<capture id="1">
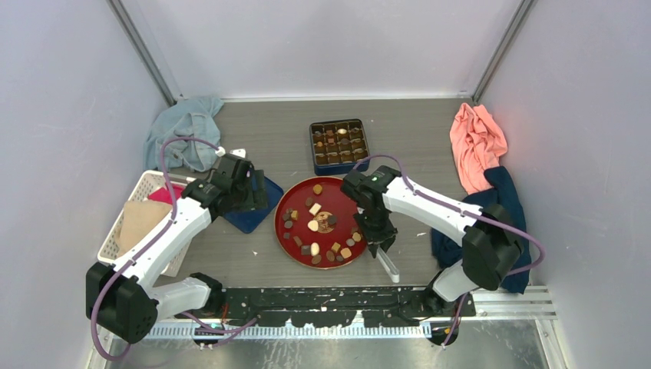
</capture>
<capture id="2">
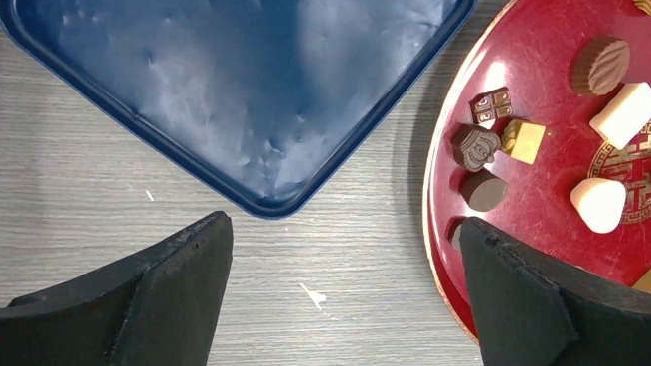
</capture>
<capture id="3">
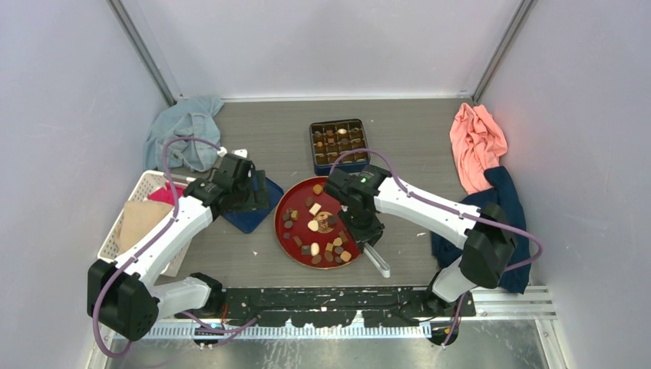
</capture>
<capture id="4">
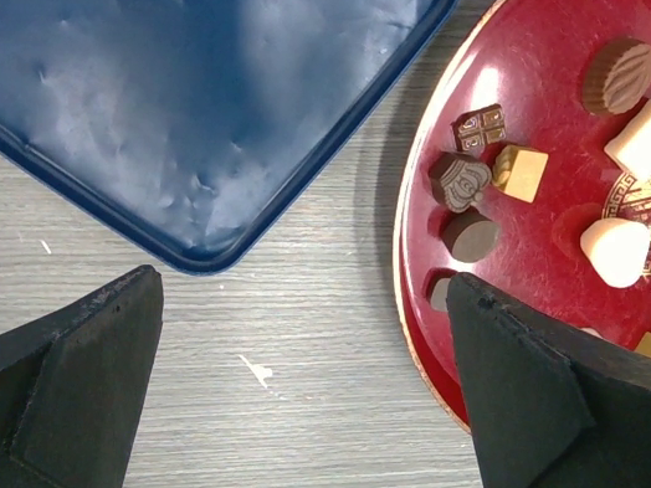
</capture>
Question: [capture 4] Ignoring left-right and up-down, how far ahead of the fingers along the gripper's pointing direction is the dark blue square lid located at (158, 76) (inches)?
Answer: 4.3 inches ahead.

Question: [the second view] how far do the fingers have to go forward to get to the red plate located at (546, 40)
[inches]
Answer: About 5.4 inches along the axis.

